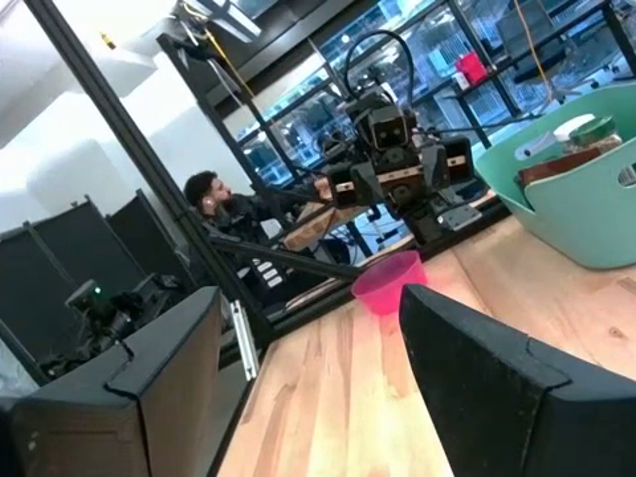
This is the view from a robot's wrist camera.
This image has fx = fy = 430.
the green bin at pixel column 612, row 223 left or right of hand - Right.
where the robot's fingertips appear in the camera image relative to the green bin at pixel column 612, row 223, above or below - Below.
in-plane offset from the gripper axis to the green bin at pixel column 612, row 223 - Right 30.5 cm and down 7.6 cm.
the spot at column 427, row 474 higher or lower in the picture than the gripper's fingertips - Lower.
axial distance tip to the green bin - 28.8 cm.
